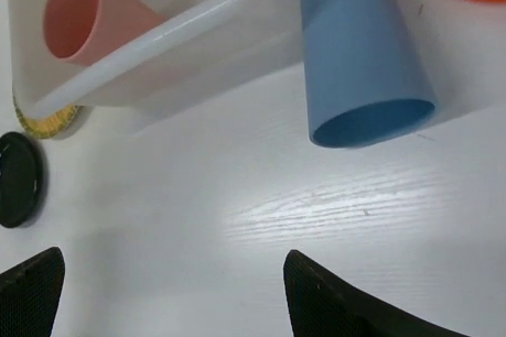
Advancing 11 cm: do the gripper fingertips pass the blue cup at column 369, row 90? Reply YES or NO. NO
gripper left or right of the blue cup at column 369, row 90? left
